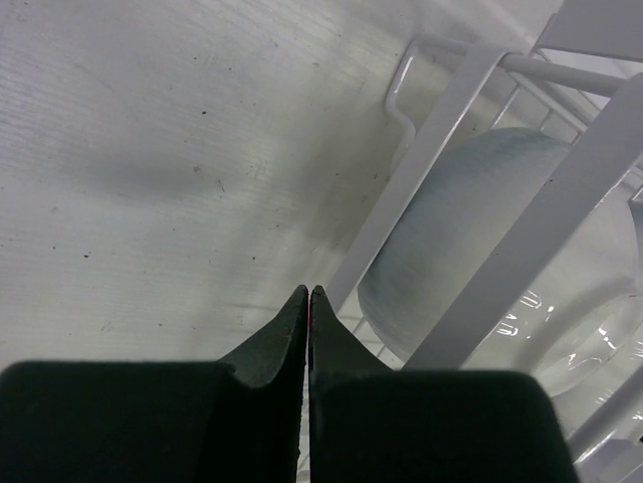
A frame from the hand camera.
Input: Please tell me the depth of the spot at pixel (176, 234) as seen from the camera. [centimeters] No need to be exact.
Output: Around 17 centimeters.
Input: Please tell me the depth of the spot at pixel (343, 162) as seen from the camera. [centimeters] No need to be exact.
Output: Around 19 centimeters.
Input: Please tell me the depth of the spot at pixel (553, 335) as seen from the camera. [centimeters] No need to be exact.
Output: Around 13 centimeters.
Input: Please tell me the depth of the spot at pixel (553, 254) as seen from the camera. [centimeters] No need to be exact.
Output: Around 10 centimeters.
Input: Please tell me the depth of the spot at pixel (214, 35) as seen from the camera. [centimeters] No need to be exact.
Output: Around 14 centimeters.
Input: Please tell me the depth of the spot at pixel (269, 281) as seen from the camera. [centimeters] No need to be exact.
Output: Around 21 centimeters.
